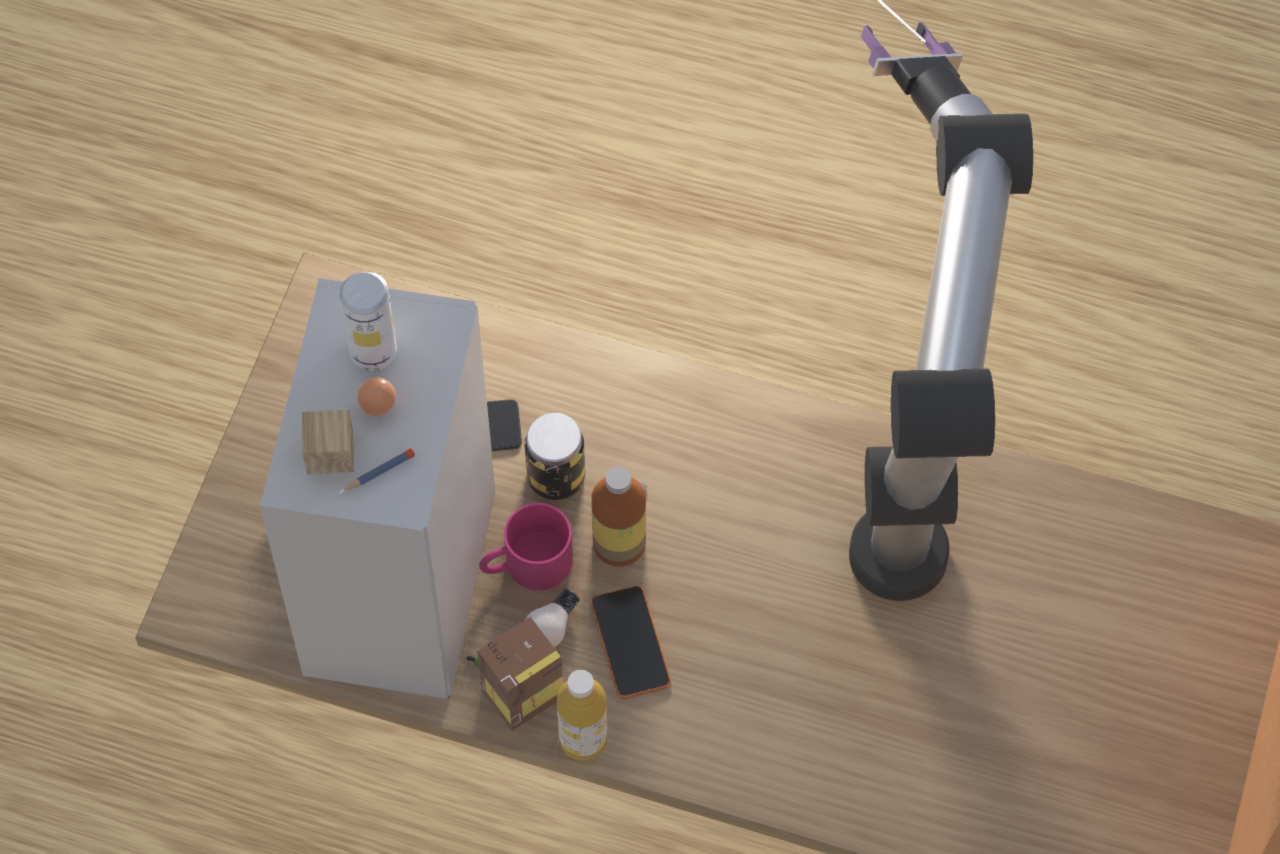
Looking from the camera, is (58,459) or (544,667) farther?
(58,459)

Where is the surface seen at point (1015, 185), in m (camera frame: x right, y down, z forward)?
(0.436, -0.280, 3.439)

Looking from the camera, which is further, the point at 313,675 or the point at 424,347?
the point at 313,675

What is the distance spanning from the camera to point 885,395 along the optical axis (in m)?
4.70

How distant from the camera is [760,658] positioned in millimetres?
3637

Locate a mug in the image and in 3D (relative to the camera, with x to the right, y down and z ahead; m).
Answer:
(534, 547), at (-0.132, 0.151, 3.703)

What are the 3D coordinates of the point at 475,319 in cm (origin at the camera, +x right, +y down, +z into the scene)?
(-18.5, -12.1, 333.3)

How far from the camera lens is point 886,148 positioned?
491.6 cm

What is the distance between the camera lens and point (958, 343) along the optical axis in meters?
3.20

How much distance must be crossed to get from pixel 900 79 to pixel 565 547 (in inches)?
27.41

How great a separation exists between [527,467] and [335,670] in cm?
35.2

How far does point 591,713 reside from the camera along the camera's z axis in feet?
11.36

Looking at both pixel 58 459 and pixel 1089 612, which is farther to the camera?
pixel 58 459

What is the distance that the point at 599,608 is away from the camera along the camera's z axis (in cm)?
365.9

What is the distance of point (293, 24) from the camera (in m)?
5.03

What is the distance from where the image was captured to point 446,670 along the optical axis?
3.55 metres

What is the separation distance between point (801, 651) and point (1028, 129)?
702 mm

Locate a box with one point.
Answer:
(520,673)

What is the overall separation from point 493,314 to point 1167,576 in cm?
92.7
